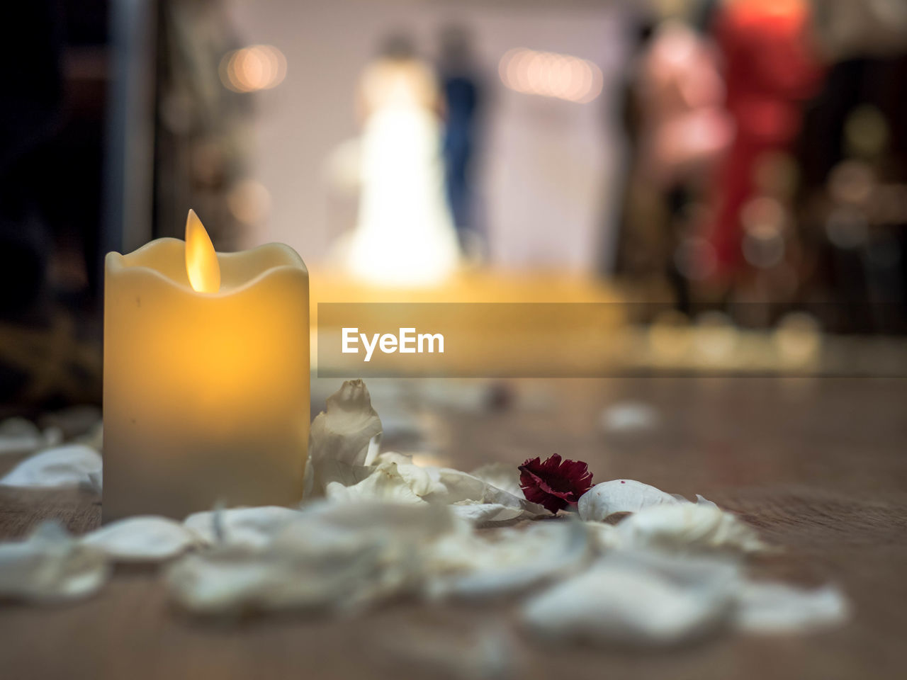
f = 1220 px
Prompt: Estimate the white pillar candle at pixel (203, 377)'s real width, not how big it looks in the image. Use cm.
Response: Maybe 7.3 centimeters.

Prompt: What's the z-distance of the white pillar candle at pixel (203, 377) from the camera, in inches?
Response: The depth is 17.2 inches.

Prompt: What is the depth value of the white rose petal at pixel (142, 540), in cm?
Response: Looks like 40.3 centimeters.

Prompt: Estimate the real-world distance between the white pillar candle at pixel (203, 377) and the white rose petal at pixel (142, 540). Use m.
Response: The distance is about 0.064 meters.

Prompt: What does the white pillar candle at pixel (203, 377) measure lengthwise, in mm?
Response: It's 104 millimeters long.

